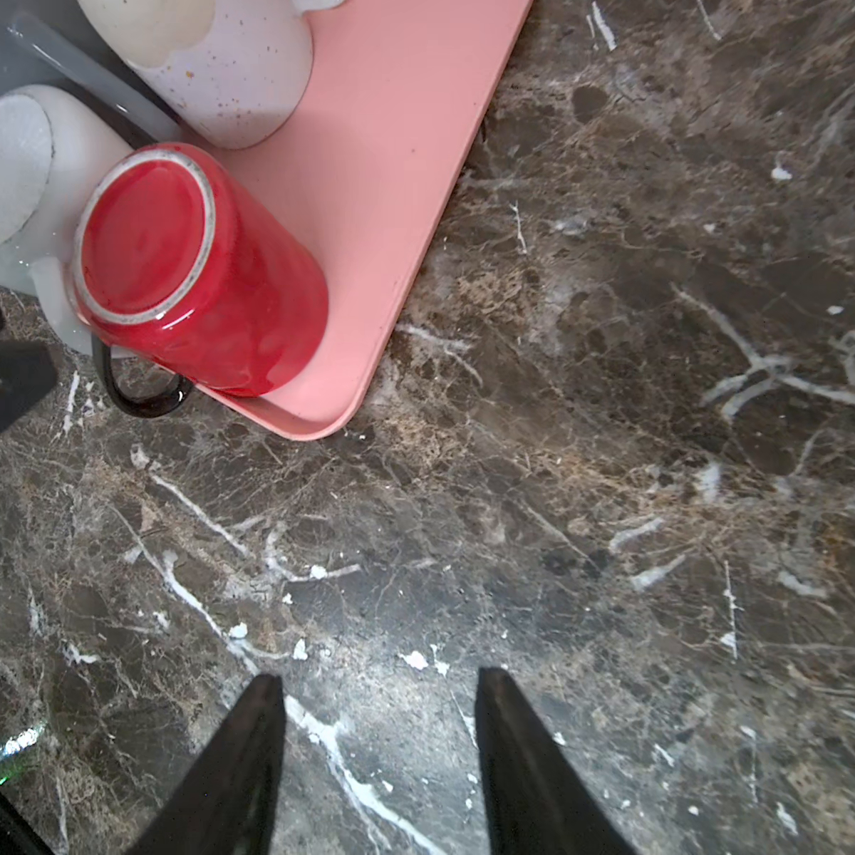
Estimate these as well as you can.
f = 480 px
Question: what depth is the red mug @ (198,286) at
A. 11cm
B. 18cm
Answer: B

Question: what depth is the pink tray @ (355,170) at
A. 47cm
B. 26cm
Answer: B

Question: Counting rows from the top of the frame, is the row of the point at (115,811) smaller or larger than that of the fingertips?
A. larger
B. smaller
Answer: A

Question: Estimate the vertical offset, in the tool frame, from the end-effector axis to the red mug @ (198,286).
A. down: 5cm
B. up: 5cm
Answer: B

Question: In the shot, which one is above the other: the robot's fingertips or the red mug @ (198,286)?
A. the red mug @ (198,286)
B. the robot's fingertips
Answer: A

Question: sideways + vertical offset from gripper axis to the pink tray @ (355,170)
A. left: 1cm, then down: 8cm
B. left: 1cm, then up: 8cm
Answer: B

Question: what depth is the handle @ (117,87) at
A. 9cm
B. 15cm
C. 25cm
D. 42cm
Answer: C

